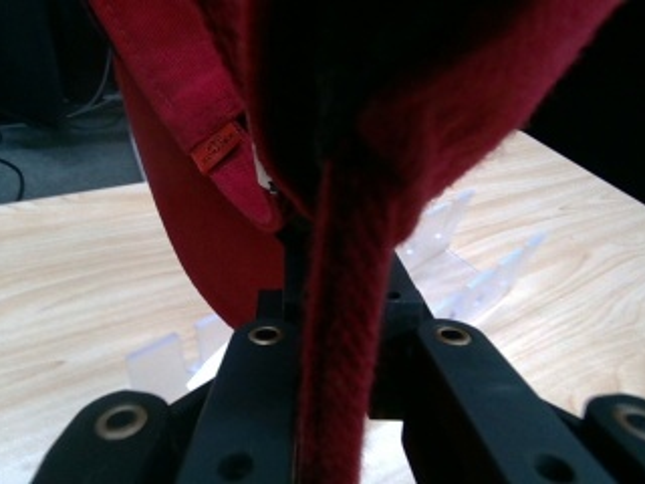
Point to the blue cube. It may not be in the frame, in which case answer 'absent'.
absent
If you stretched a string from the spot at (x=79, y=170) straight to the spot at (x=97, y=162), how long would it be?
About 7.2 cm.
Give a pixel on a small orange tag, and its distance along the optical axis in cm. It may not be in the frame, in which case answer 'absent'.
(x=220, y=154), 12.5 cm
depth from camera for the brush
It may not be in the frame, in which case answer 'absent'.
absent
